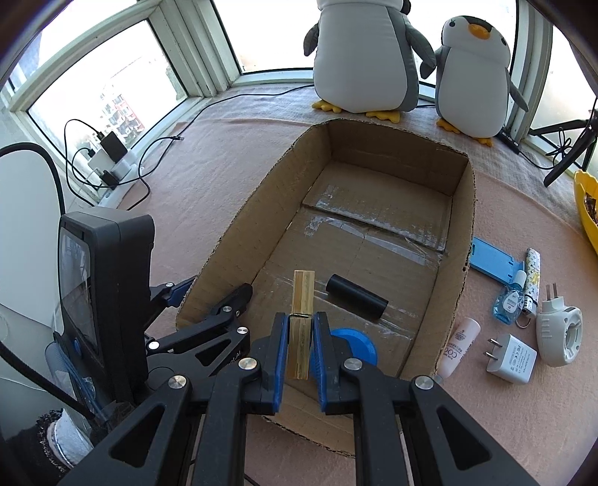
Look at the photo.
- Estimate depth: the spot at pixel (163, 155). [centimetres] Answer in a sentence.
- Measured from the camera, the spot at pixel (163, 155) is 38.4 centimetres away.
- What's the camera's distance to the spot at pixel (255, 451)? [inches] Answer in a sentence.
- The spot at pixel (255, 451) sits 5.9 inches from the camera.
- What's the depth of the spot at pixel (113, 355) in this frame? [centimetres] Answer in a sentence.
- The spot at pixel (113, 355) appears at a camera distance of 6.1 centimetres.
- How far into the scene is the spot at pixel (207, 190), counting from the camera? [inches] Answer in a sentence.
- From where the picture was taken, the spot at pixel (207, 190) is about 11.6 inches away.
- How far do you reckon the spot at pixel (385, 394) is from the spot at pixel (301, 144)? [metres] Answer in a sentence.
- The direct distance between the spot at pixel (385, 394) and the spot at pixel (301, 144) works out to 0.221 metres.
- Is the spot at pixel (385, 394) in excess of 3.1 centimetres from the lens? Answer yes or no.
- Yes
